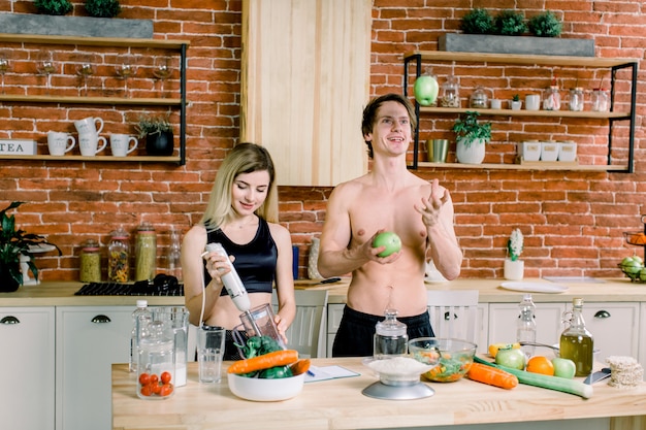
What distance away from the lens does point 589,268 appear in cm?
509

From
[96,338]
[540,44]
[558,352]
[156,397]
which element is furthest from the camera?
[540,44]

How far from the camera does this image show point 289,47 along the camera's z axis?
4371mm

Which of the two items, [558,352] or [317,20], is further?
[317,20]

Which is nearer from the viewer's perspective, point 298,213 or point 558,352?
point 558,352

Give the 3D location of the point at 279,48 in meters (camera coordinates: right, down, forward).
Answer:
(-0.25, -0.95, 4.36)

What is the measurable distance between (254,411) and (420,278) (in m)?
1.21

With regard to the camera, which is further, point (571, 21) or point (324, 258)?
point (571, 21)

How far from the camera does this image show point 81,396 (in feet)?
13.1

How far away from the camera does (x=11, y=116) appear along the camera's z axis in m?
4.47

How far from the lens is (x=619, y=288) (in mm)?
4602

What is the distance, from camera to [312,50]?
4398 mm

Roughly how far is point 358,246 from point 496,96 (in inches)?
97.1

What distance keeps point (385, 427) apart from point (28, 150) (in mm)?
3091

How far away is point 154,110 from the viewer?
4590 millimetres

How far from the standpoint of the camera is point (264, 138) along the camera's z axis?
438cm

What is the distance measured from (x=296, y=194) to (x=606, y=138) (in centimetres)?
211

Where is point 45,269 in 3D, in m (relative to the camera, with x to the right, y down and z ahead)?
(-1.65, 0.33, 4.54)

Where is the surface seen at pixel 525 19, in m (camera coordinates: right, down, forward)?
(1.31, -1.27, 4.93)

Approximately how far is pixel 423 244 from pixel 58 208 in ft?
8.05

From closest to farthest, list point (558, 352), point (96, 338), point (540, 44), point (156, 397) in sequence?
point (156, 397) → point (558, 352) → point (96, 338) → point (540, 44)

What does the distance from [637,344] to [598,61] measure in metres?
1.76

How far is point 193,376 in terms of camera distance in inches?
95.3
